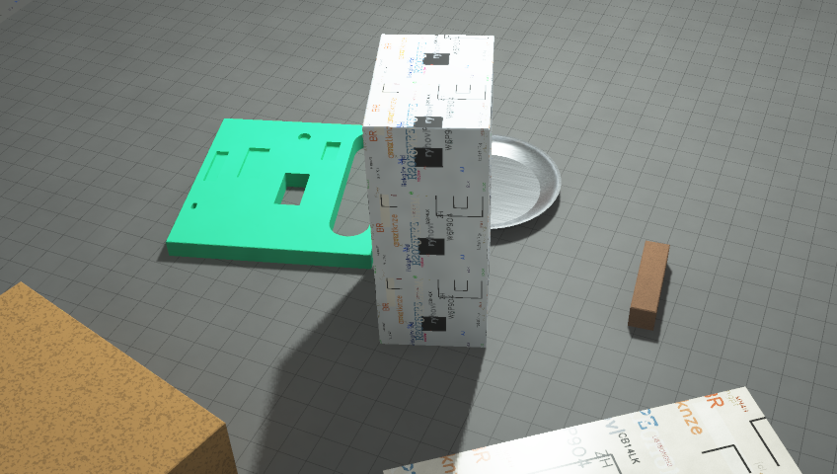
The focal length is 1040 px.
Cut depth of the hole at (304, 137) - 0.5 cm
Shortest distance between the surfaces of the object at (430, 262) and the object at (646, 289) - 11.9 cm
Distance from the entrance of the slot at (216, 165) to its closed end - 0.4 cm
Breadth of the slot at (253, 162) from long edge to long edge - 2.2 cm
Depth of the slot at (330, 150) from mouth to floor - 0.6 cm
